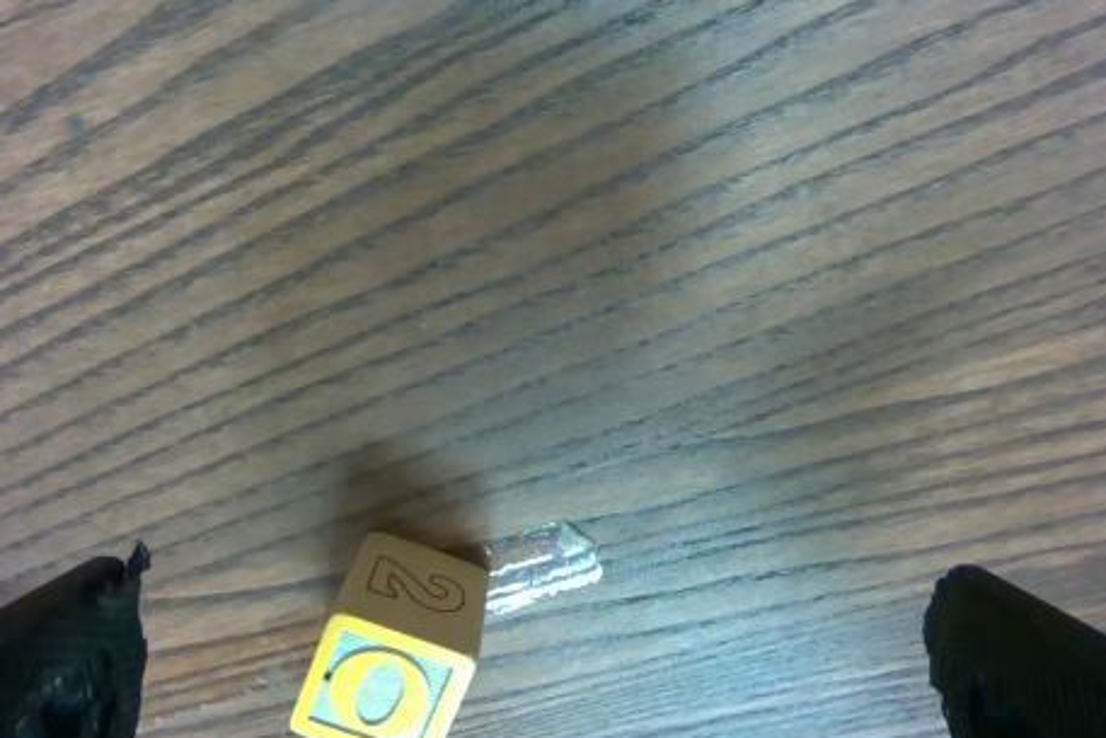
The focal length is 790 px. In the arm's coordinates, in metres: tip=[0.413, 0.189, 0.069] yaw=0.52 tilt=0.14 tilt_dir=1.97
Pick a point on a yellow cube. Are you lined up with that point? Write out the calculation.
Yellow cube: at (393, 669)
Where the gripper would land: (550, 382)
Offset right in the image ≈ -0.030 m
Offset up in the image ≈ -0.048 m
Image right, in the arm's axes = (cos(yaw), sin(yaw)) = (cos(0.52), sin(0.52)) = (0.868, 0.497)
Image up, in the arm's axes = (-sin(yaw), cos(yaw)) = (-0.497, 0.868)
Move = offset right × image right + offset up × image up = -0.030 × (0.868, 0.497) + (-0.048) × (-0.497, 0.868) = (-0.002, -0.057) m
New position = tip + move = (0.413, 0.189) + (-0.002, -0.057) = (0.411, 0.132) m
Length of the move = √((-0.002)² + (-0.057)²) = 0.057 m
Lined up (within 0.02 m)? 0.057 ≥ 0.02, so no
